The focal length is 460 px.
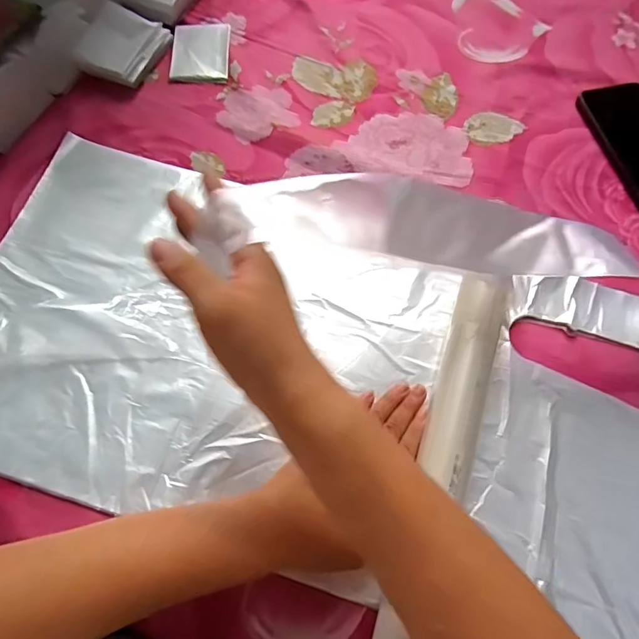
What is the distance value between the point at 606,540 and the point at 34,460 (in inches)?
16.83

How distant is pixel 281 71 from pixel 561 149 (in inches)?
12.44

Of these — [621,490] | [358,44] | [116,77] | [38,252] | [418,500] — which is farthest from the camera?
[358,44]

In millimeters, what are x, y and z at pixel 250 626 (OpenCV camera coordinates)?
(-47, 208, 313)

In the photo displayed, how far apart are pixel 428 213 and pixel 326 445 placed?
16.3cm

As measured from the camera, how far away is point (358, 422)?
0.227 m

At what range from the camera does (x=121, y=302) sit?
384mm

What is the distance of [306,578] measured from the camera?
31.1 centimetres

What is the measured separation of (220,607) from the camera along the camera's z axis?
12.50 inches

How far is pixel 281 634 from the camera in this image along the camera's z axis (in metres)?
0.312

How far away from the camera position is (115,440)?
1.167 ft

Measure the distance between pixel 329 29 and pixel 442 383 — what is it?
44.3 cm

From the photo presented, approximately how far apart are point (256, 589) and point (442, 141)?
445 millimetres

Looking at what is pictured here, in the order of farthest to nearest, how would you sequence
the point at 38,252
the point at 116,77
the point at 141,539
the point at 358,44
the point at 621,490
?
1. the point at 358,44
2. the point at 116,77
3. the point at 38,252
4. the point at 621,490
5. the point at 141,539

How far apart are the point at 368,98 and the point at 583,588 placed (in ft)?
1.607

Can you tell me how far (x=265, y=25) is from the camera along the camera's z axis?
21.46 inches

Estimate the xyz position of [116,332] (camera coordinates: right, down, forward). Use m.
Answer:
(-0.166, 0.011, 0.378)

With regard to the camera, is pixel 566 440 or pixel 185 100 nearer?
pixel 566 440

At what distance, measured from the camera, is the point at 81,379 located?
0.373 m

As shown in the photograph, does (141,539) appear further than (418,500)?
Yes

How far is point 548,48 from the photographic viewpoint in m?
0.540

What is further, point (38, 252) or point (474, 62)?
point (474, 62)

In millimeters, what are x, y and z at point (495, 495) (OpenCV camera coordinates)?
(133, 133, 348)
